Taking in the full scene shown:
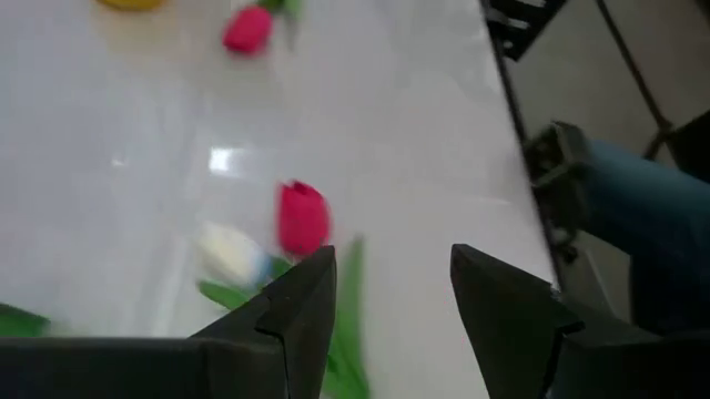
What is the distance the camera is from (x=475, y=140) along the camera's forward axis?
0.330m

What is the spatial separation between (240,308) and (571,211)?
29.1cm

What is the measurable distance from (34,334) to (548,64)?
7.666ft

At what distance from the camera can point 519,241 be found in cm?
29.0

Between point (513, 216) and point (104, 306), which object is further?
point (513, 216)

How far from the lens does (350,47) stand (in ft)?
1.138

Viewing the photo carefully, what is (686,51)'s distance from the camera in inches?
97.19

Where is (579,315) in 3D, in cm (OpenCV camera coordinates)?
(3.9, 2.0, 6.3)

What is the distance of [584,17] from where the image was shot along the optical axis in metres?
2.340

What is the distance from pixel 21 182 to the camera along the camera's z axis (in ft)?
0.722

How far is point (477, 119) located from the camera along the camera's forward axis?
0.344m

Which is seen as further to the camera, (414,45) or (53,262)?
(414,45)

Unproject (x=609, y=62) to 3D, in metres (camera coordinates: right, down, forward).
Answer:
(1.532, -0.855, 2.162)

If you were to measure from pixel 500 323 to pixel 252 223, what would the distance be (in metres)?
0.197

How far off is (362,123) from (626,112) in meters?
2.267

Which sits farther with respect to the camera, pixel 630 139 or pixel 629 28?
pixel 629 28

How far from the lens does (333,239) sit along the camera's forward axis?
253 millimetres
